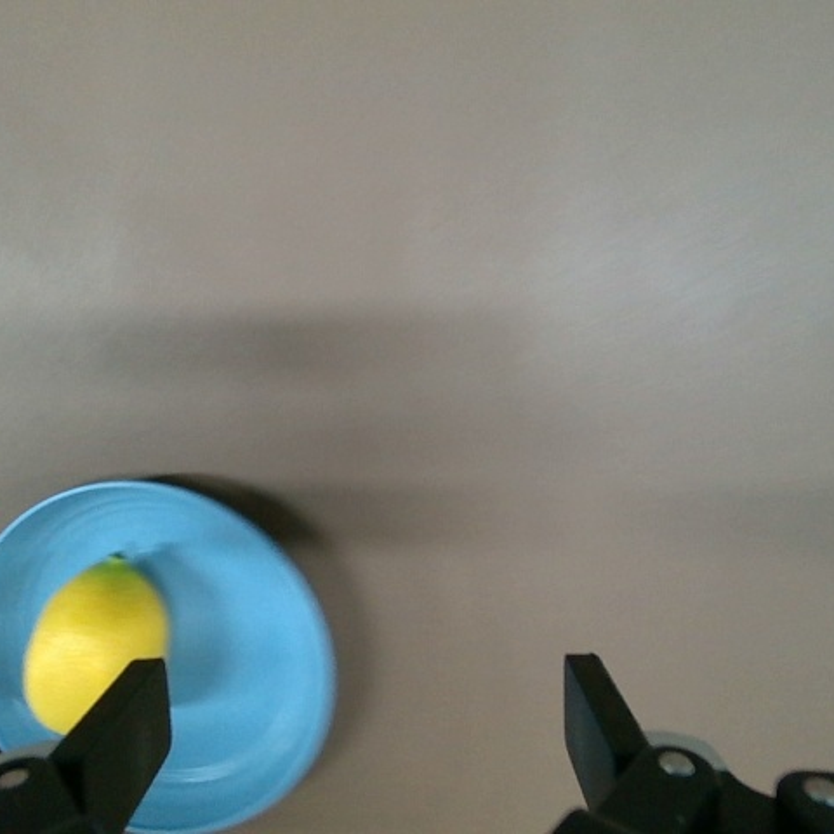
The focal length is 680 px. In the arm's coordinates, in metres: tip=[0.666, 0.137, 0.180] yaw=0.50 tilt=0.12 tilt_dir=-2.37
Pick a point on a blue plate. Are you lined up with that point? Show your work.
Blue plate: pixel (252, 661)
Going straight down, the gripper lands at: (429, 484)
Error right in the picture ≈ -0.095 m
Error up in the picture ≈ -0.097 m
Picture right, in the arm's axes = (cos(yaw), sin(yaw)) = (cos(0.50), sin(0.50)) = (0.878, 0.479)
Picture up, in the arm's axes = (-sin(yaw), cos(yaw)) = (-0.479, 0.878)
Move = error right * picture right + error up * picture up = -0.095 * (0.878, 0.479) + (-0.097) * (-0.479, 0.878) = (-0.037, -0.131) m
Goal = tip + move = (0.666, 0.137) + (-0.037, -0.131) = (0.629, 0.006) m
Length of the move = sqrt((-0.037)^2 + (-0.131)^2) = 0.136 m
Lined up (within 0.02 m)? 0.136 >= 0.02, so no
